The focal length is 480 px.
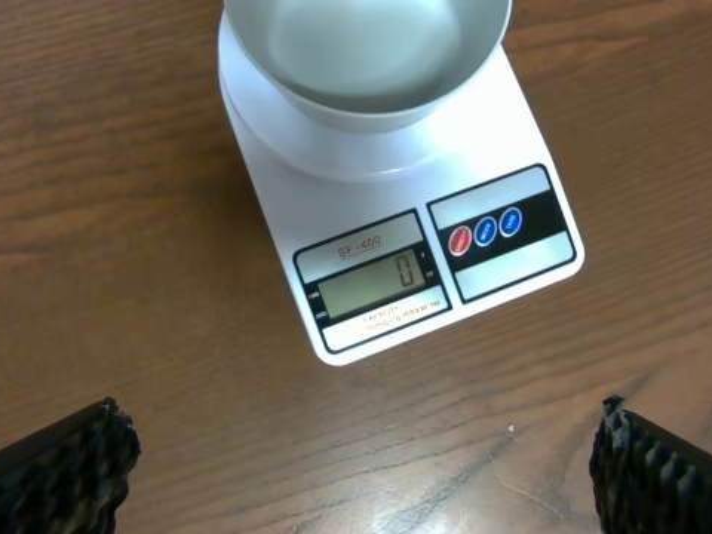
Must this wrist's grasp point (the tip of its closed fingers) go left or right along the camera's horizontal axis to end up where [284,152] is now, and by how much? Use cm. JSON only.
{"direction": "left", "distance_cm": 3.6}

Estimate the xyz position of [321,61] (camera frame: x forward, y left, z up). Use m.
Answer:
(0.237, 0.017, 0.101)

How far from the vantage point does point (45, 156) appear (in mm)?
268

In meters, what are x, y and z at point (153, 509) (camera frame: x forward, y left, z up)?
(0.242, 0.102, -0.122)

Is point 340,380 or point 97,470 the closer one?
point 97,470

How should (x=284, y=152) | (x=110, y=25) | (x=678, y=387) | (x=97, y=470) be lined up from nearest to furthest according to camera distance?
(x=97, y=470) < (x=284, y=152) < (x=678, y=387) < (x=110, y=25)

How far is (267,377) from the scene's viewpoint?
253 mm

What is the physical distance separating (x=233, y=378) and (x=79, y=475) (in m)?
0.175

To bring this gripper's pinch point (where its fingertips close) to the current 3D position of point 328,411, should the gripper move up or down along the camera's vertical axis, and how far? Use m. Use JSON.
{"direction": "down", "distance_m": 0.041}

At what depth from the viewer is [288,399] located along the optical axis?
0.826 ft

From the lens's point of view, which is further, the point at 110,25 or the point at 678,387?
the point at 110,25

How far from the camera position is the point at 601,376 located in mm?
257

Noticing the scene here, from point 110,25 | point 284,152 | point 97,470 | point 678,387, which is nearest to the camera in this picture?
point 97,470

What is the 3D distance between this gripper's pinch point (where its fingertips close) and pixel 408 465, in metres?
0.170

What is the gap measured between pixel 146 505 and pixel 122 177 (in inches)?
6.79

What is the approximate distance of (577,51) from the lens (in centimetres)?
28.5

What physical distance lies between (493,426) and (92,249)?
0.766 ft

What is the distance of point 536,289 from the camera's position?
25.0cm

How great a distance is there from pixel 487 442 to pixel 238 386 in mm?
134

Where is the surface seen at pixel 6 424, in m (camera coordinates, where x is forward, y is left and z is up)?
(0.247, 0.178, -0.080)

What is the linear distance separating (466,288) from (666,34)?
20.7 cm

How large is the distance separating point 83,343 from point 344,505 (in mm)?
159

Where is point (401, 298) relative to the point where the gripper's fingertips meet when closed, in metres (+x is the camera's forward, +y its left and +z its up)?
(0.149, -0.022, 0.018)

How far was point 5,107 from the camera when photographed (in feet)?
0.891

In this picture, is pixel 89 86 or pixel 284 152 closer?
pixel 284 152

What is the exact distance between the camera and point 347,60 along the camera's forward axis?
0.238 meters

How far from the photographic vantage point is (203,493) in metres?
0.244
